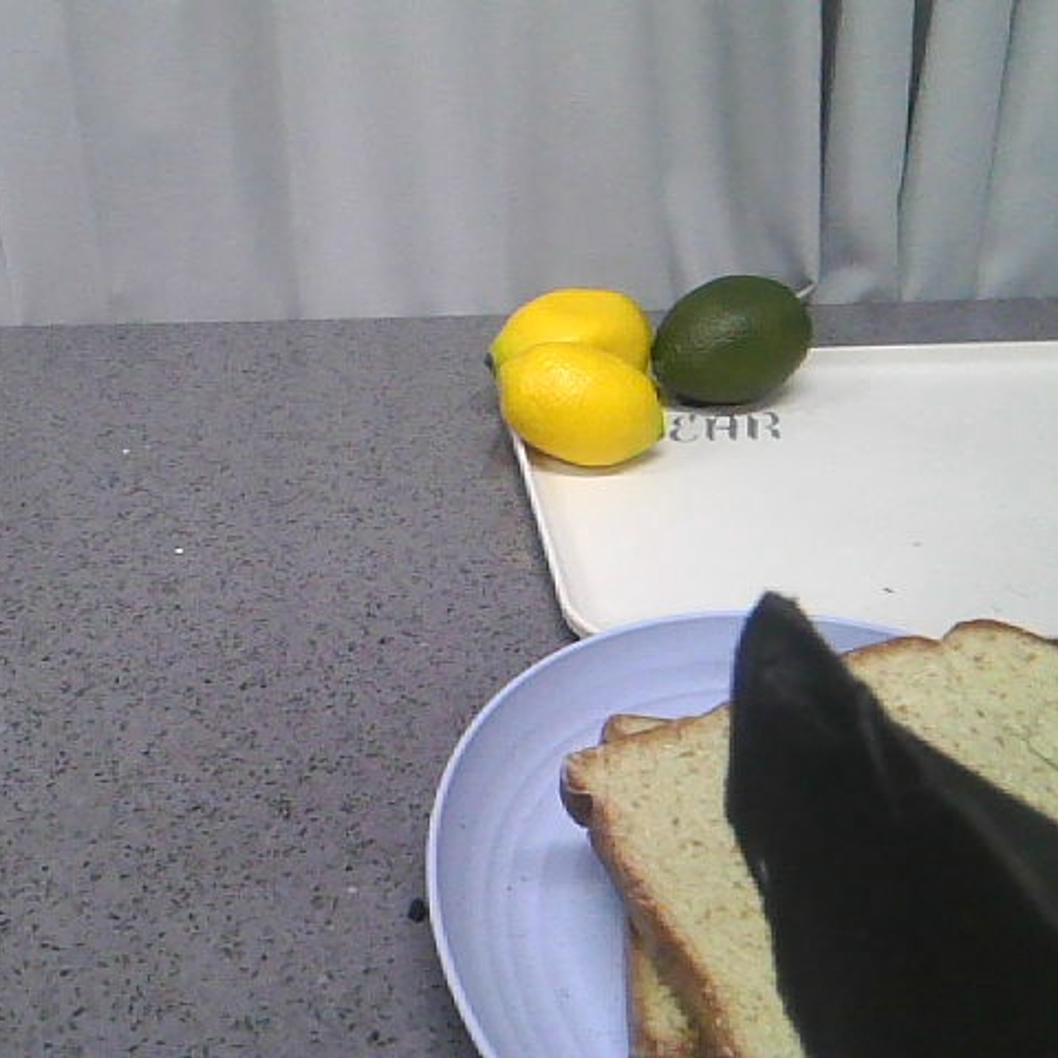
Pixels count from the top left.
### For a two-finger grasp, how wide is the lime located at column 730, row 338 (centimeters)? Leave out the unit.
7.8

### Would you say the plate located at column 519, row 862 or the lime located at column 730, row 338 is farther from the camera?
lime

